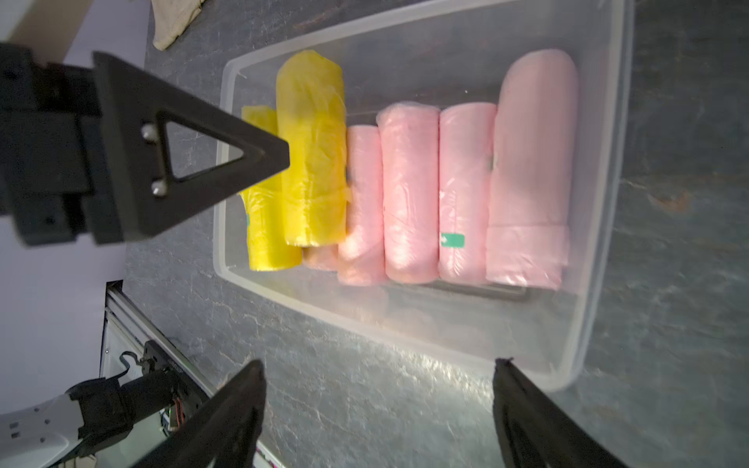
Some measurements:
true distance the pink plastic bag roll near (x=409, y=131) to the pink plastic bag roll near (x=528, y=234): 10.9 centimeters.
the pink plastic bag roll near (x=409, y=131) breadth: 4.4 centimeters.
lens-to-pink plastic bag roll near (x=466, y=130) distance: 19.3 centimeters.
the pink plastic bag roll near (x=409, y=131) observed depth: 20.5 centimeters.
